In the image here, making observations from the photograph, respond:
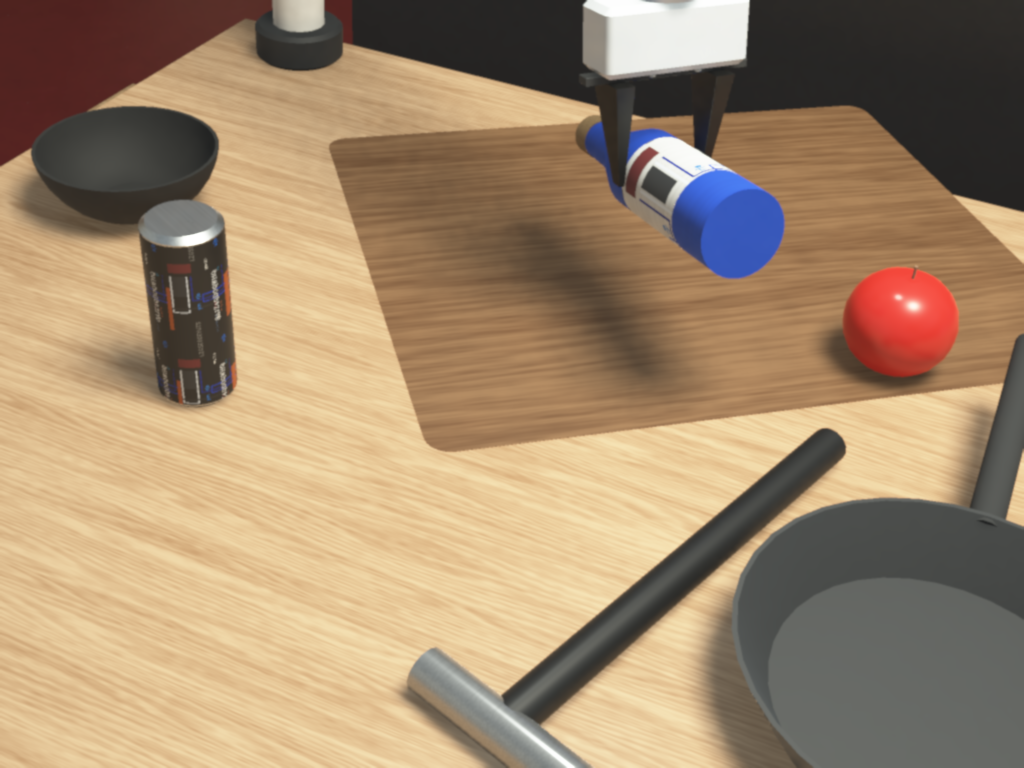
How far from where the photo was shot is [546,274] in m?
1.043

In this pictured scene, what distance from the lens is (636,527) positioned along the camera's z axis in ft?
2.691

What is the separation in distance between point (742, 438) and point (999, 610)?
0.662ft

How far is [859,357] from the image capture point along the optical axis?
37.42 inches

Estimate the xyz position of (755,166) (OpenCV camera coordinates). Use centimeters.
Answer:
(22.5, -20.1, 121.1)

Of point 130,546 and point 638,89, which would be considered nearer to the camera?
point 130,546

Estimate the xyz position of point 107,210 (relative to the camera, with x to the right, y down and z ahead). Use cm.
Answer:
(-31.3, -13.4, 101.6)

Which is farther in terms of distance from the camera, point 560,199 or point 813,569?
point 560,199

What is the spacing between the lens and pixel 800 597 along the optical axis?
771 mm

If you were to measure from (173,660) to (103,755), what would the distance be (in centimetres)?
6.7

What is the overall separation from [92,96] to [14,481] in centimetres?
209.2

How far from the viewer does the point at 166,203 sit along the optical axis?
834 mm

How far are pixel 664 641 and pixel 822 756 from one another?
108mm

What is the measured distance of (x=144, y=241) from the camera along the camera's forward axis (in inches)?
31.91

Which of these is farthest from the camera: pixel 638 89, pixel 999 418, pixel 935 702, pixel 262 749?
pixel 638 89

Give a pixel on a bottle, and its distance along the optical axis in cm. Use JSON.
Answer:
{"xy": [692, 200], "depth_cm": 83.2}

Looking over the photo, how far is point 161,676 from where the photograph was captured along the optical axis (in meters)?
0.705

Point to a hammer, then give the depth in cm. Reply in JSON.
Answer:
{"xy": [613, 626], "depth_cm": 72.1}

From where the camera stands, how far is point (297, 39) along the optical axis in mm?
1288
